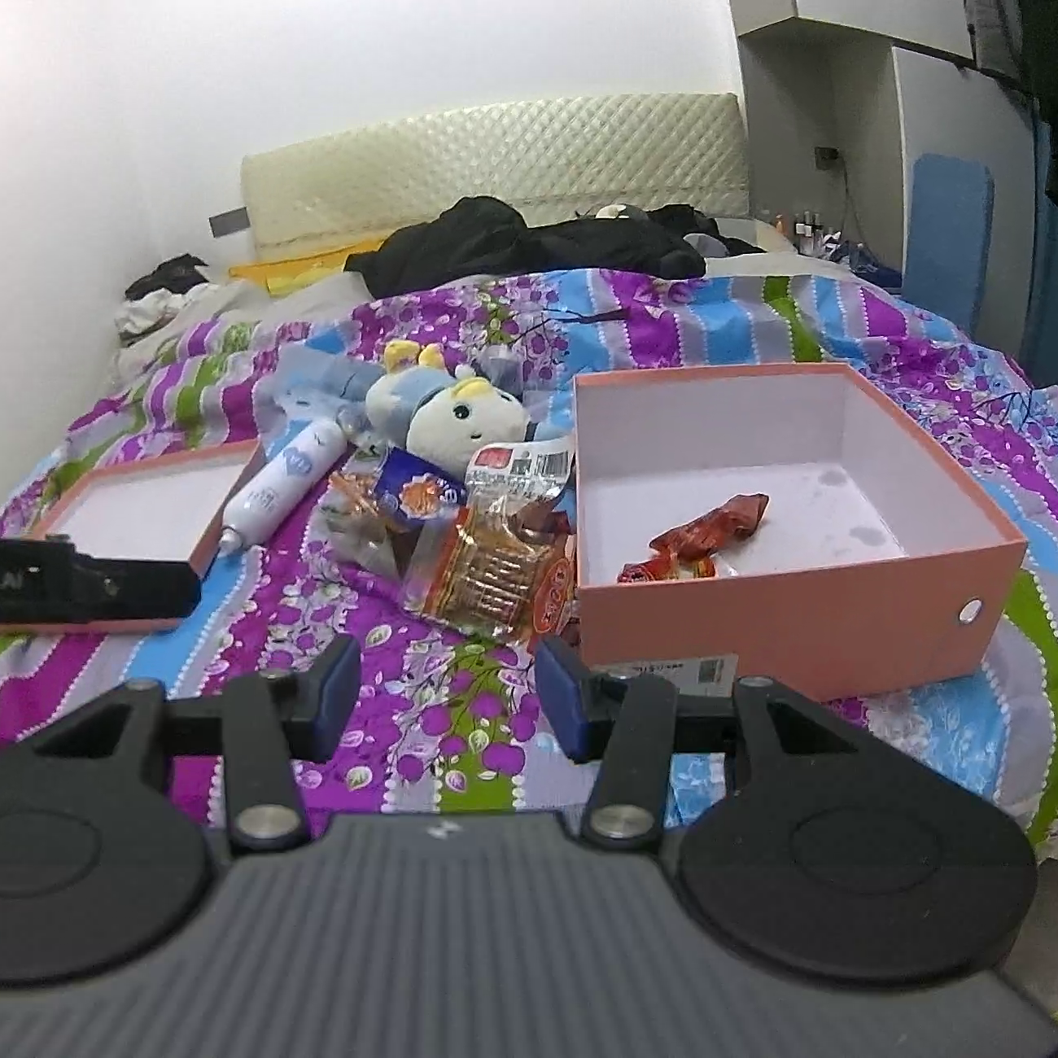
Would denying that the white spray bottle at pixel (x=258, y=509) is to the right of the plush toy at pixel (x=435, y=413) be a mistake? Answer in JSON.
=> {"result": "no"}
When passing the plush toy over to the white spray bottle at pixel (x=258, y=509), does the object travel leftward in the photo? Answer in JSON.
=> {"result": "yes"}
Hooking the pink box at pixel (x=873, y=578) and towing it rightward across the picture would take it which way, toward the centre or away from the centre? Answer in JSON.
=> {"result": "away from the centre"}
